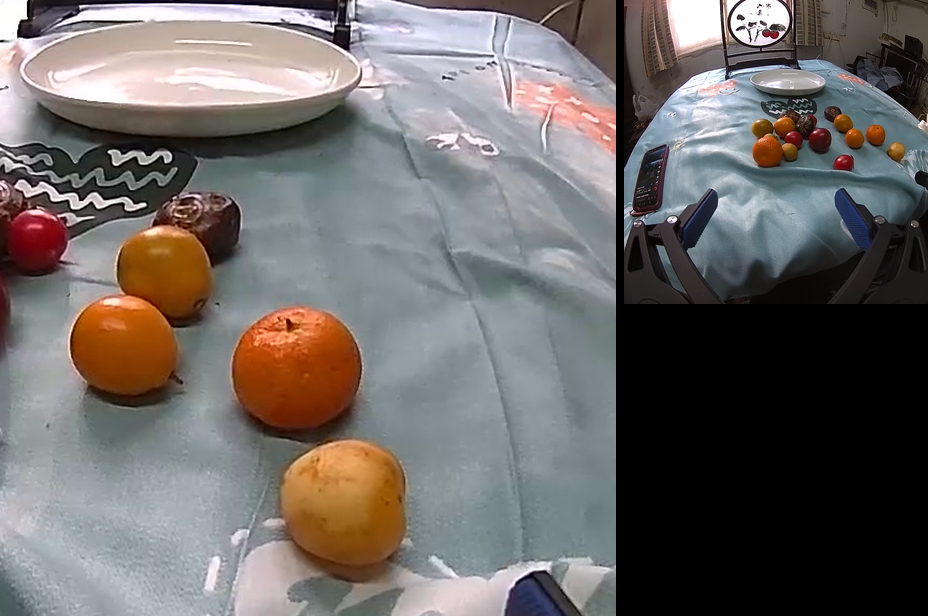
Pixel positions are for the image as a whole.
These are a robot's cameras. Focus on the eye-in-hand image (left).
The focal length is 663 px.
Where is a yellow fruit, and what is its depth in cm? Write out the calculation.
Position in the image: (342, 503)
Opposite edges: (279, 510), (406, 510)
Size in the image = 406 − 279 = 127 px
True size ≈ 3.5 cm
Distance = focal length × true size / size in the image = 663 × 3.5 / 127 = 18.3 cm
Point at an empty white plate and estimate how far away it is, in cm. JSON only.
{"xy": [189, 75], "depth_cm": 50.2}
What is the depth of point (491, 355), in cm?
25.7
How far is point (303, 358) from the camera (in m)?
0.21
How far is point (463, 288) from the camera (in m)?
0.29
